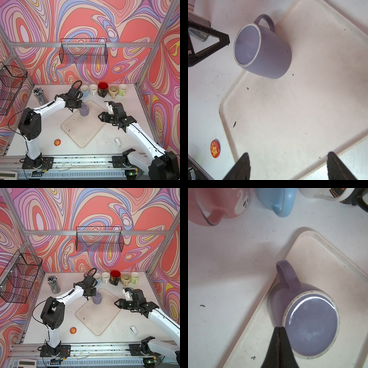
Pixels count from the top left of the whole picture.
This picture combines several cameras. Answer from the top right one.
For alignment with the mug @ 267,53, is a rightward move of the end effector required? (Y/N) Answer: N
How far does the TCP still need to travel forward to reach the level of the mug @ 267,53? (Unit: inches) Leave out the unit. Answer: 6
